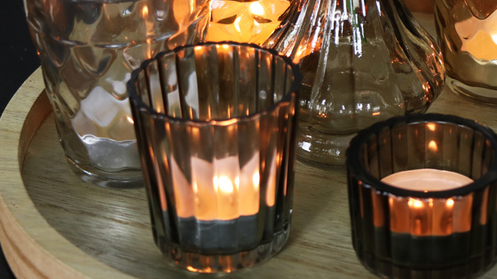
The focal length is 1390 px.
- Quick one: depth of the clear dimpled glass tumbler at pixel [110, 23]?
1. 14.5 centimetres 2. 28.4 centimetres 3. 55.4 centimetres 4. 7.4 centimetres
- 3
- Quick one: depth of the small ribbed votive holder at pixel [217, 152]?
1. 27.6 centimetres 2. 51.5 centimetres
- 2
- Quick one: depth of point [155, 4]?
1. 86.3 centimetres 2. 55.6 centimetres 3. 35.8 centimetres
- 2
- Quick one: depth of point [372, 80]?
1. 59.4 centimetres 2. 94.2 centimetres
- 1
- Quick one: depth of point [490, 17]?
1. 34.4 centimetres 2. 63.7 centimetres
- 2
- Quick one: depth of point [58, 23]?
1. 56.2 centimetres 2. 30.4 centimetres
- 1
